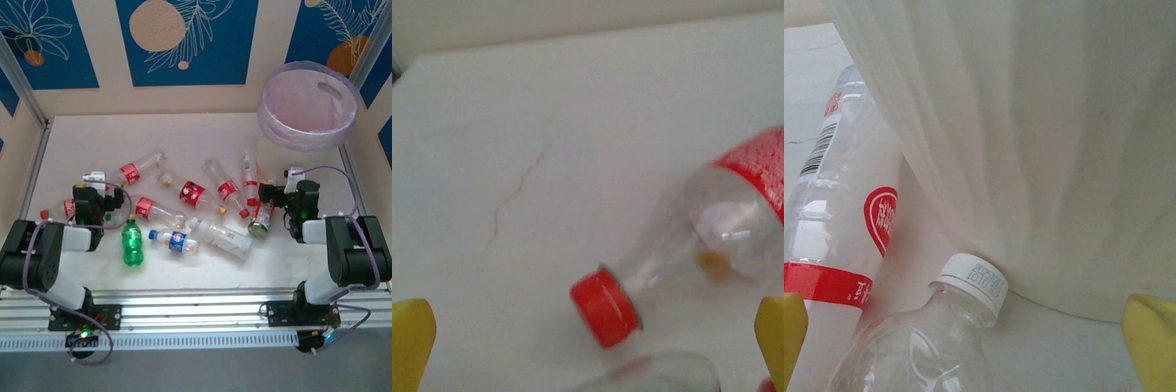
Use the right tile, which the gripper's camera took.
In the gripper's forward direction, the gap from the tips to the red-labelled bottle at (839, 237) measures 5.1 cm.
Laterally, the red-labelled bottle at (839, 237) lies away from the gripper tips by 5.6 cm to the left.
